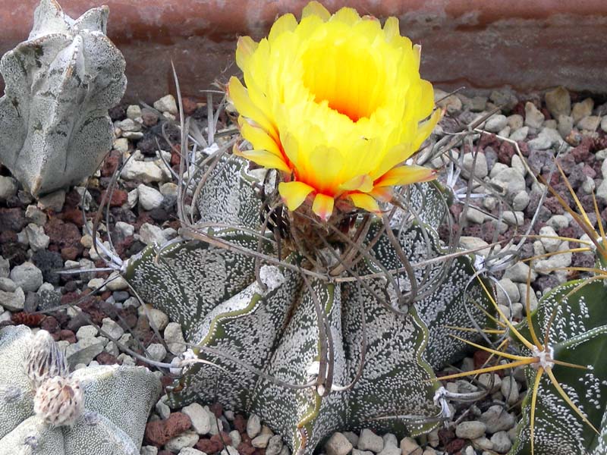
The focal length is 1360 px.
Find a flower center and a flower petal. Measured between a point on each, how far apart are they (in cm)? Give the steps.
Flower center: pixel (344, 78), depth ≈ 38.7 cm
Flower petal: pixel (406, 176), depth ≈ 38.7 cm
Gap in the image plane ≈ 3.3 cm
Depth gap = 38.7 - 38.7 = 0.0 cm
Distance = √(gap in the image plane² + depth gap²) = √(3.3² + 0.0²) = 3.3 cm
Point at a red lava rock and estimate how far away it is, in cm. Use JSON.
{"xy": [167, 428], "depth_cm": 49.6}
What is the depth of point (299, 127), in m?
0.371
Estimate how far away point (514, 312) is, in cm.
55.8
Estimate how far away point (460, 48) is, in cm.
63.9
